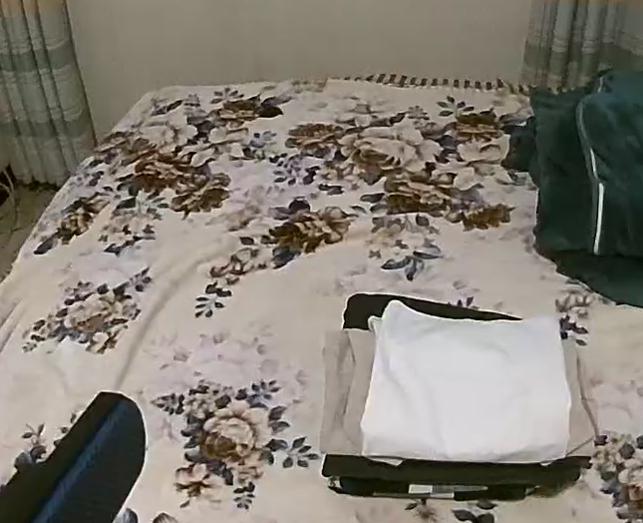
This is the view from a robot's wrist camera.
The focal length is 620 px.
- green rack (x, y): Green rack not found
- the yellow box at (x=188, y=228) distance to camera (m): No yellow box in this image
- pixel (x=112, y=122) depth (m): 2.1
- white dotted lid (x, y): No white dotted lid in this image
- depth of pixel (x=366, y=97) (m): 1.5
